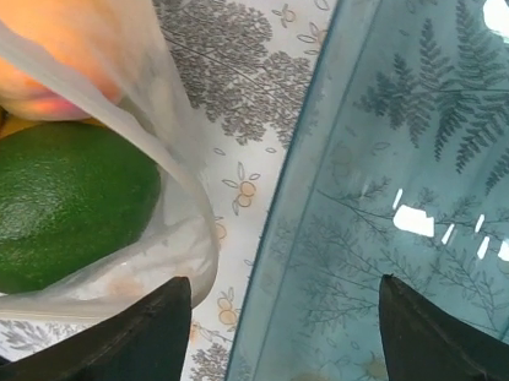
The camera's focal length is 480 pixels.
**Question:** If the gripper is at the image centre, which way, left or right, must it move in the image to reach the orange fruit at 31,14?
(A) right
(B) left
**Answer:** B

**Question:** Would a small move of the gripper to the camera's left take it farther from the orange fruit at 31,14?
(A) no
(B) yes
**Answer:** A

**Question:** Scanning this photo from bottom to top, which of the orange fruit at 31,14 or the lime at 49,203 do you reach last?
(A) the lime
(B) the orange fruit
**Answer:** B

